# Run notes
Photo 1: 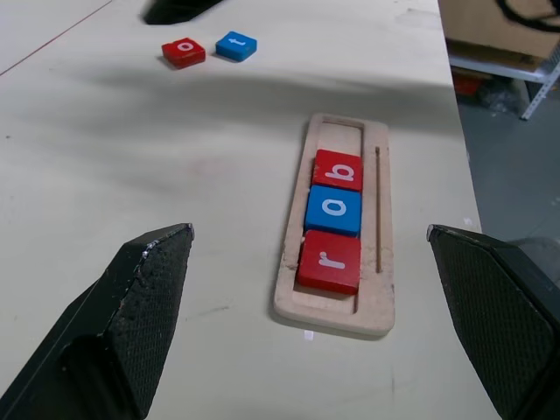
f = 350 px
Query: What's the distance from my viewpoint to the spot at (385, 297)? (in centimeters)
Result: 18.0
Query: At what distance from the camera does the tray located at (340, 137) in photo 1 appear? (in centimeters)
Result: 26.7
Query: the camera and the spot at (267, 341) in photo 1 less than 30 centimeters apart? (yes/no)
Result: yes
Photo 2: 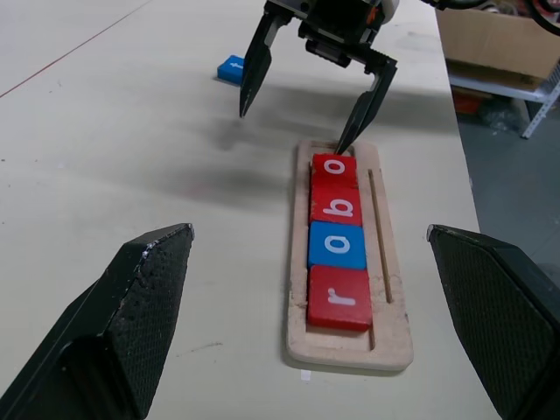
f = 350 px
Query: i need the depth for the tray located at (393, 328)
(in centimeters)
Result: 17.2
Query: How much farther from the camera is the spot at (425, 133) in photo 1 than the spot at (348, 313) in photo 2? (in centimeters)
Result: 11.2
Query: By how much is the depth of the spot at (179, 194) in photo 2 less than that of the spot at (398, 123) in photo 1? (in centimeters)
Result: 5.9
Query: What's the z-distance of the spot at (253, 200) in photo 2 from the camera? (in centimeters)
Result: 23.0
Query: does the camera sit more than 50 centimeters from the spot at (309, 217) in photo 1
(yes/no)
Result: no
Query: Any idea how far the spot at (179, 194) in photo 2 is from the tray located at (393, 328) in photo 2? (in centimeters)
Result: 15.2
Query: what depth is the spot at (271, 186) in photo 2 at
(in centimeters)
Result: 24.0
